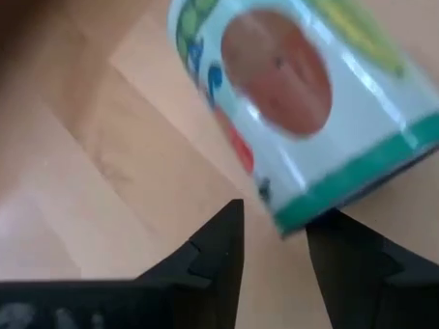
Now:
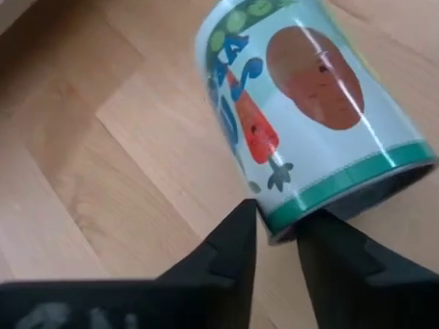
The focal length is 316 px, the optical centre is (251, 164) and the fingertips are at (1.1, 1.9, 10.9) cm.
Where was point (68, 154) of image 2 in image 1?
[87, 106]
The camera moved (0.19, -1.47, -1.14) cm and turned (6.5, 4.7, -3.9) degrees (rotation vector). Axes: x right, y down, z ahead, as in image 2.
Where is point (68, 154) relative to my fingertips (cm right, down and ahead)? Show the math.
Same point in image 1: (87, 106)
Lens distortion: small
Corrected for the turn = (87, 106) rotated by (-6.5, -4.7, 3.9) degrees = (59, 128)
Parallax in y = 128 - 154 = -26 px
Pixels from centre = 128 - 164 = -36 px
Depth = (focal length × move down - pixels from centre × move ahead) / parallax = (316 × (-1.47) - (-36) × (-1.14)) / (-26) = (-464.52 - 41.04) / (-26) = -505.56 / (-26) = 19.4 cm
Right of the camera = (x - centre x) × depth / focal length = (68 - 251) × 19.4 / 316 = -11.2 cm
Down from the camera = (y - centre y) × depth / focal length = (154 - 164) × 19.4 / 316 = -0.6 cm
From the fingertips = (right, down, depth) - fingertips = (-11.2, -0.6, 19.4) - (1.1, 1.9, 10.9) = (-12.3, -2.5, 8.5) cm
If I closed now, would that point be between the fingertips? no
